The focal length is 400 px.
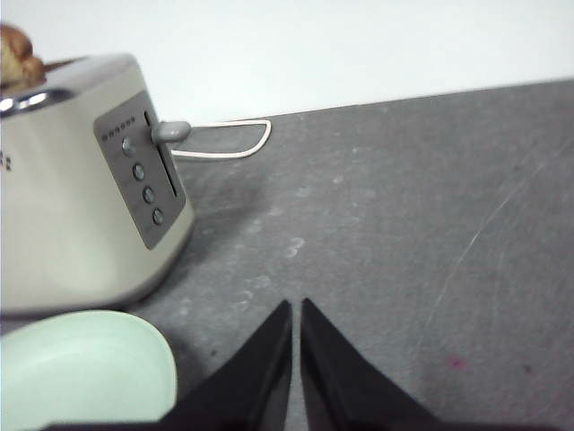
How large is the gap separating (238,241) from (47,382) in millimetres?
190

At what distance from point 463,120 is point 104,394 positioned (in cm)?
52.3

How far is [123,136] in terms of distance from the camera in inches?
12.07

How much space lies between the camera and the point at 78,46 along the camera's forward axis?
0.731m

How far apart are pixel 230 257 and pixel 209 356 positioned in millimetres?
113

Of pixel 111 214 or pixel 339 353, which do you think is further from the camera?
pixel 111 214

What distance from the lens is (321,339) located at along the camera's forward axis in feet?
0.308

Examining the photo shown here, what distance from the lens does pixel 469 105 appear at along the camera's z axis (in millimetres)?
605

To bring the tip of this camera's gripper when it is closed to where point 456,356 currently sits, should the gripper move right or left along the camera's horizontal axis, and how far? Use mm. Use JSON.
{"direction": "right", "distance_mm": 99}

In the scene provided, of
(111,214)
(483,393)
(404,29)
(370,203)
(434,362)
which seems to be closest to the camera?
(483,393)

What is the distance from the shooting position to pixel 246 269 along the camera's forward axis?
0.361 metres

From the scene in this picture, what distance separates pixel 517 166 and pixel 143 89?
0.377 meters

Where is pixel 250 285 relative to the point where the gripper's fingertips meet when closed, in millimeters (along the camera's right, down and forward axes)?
(-38, 31, 219)

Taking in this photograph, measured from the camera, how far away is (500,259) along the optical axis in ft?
1.031

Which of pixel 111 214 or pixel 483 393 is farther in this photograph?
pixel 111 214

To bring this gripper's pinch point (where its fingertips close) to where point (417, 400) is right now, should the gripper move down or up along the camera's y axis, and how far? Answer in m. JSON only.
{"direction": "down", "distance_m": 0.075}

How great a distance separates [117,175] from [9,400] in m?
0.172

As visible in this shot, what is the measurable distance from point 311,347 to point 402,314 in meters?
0.209

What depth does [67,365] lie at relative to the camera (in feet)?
0.975

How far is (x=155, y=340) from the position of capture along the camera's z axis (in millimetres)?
277

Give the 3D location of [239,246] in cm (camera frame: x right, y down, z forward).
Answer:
(-5.4, 3.2, 39.6)

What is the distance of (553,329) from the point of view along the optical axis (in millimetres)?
252

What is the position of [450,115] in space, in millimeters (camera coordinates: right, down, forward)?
(226, -143, 587)

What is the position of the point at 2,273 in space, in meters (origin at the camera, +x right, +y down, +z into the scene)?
(-0.228, 0.046, 0.317)

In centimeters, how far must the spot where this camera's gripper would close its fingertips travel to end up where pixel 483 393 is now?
16.2

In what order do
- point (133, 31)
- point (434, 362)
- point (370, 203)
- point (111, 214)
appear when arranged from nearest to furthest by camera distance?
point (434, 362) < point (111, 214) < point (370, 203) < point (133, 31)
